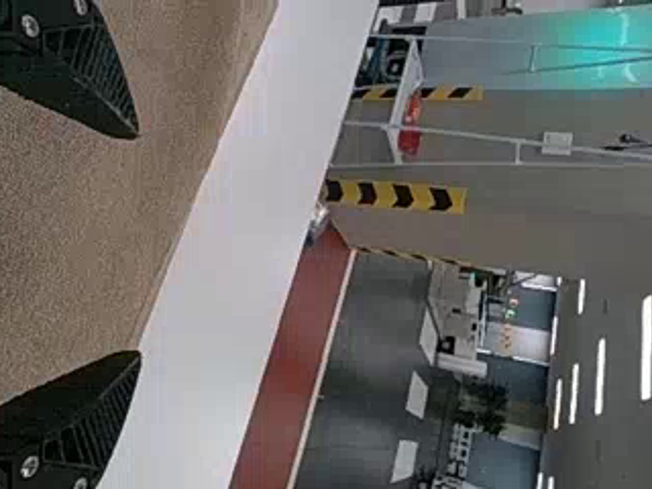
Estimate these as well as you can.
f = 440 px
- How far away from the viewer does point 206,137 sit (feet)? Digits only.
= 1.0
- Which is nearest the camera out of point 591,432 and point 390,422?
= point 390,422
- How far off is point 408,402 from whoever took this picture (feet)? Digits only.
= 20.5
- How far does the camera sit from point 249,314 (feet)? Digits only.
= 1.4
